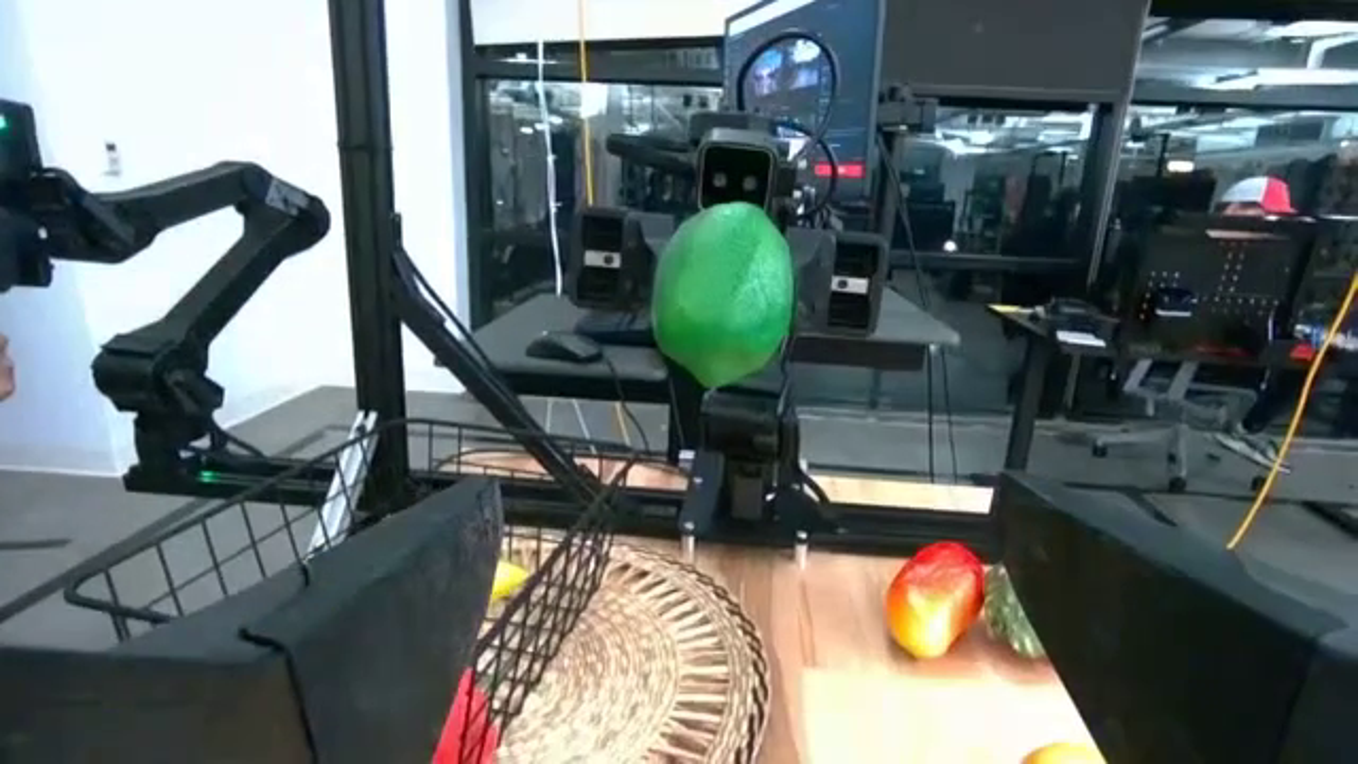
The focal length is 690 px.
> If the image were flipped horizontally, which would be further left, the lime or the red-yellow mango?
The red-yellow mango
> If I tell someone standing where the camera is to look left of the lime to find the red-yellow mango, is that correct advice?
No
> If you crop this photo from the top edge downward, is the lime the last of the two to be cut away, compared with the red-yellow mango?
No
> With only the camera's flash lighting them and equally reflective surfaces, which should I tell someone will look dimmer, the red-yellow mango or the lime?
The red-yellow mango
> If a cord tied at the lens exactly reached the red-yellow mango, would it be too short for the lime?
No
